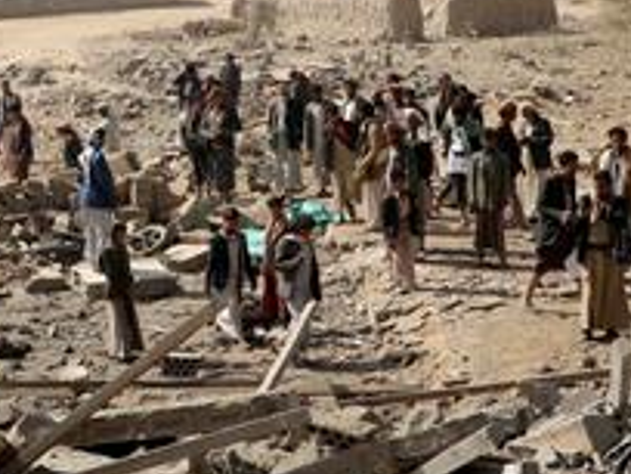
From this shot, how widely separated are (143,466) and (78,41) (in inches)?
1330

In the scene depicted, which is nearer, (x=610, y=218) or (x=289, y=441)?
(x=289, y=441)

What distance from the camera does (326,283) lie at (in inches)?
590

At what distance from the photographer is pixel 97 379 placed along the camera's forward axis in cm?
1142

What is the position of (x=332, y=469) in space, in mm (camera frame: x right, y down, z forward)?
(70, 976, 6975)

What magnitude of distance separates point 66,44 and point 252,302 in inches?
1109

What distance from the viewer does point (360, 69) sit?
2941cm

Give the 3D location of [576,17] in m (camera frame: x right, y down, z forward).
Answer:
(6.19, -5.21, 39.99)

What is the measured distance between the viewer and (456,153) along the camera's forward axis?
15.6 meters

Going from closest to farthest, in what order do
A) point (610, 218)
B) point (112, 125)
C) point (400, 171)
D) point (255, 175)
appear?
1. point (610, 218)
2. point (400, 171)
3. point (255, 175)
4. point (112, 125)

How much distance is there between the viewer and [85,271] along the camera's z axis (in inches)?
613

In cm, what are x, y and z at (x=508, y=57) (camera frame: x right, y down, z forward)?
(360, -336, 3142)

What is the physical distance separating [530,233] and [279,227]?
4.40 metres

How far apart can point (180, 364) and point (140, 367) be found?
15.0ft

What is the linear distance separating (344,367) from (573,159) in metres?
2.27

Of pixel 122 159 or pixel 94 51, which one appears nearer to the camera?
pixel 122 159

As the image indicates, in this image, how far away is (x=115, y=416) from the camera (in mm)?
8531

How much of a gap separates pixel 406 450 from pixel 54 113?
20713 mm

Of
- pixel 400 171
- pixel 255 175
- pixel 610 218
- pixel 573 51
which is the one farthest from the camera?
pixel 573 51

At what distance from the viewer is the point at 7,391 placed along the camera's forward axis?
35.6ft

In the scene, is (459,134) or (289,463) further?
(459,134)

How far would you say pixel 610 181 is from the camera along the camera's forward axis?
1202cm

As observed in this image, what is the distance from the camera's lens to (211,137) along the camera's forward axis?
18.4 meters
